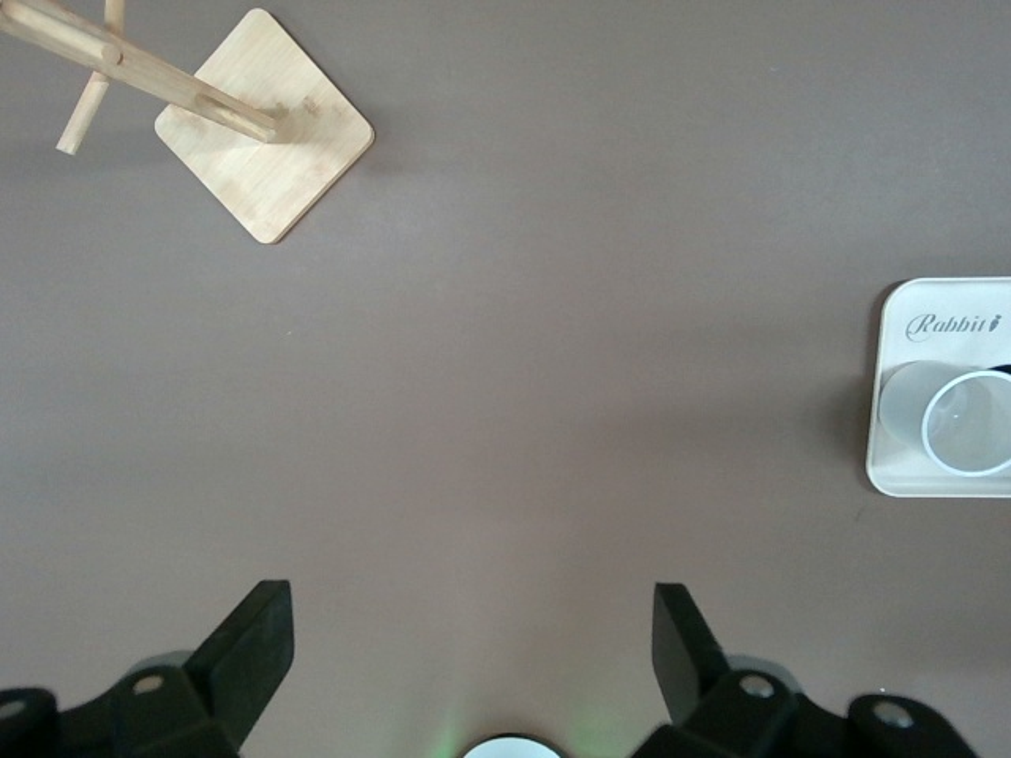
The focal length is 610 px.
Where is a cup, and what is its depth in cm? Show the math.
Position in the image: (950, 411)
Opposite edges: (944, 363), (944, 469)
Size in the image = 469 − 363 = 106 px
Actual size ≈ 9.9 cm
Distance from the camera = focal length × actual size ÷ size in the image = 610 × 9.9 ÷ 106 = 57.0 cm
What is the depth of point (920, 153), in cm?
56.7
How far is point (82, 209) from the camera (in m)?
0.627
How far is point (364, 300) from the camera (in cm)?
62.7
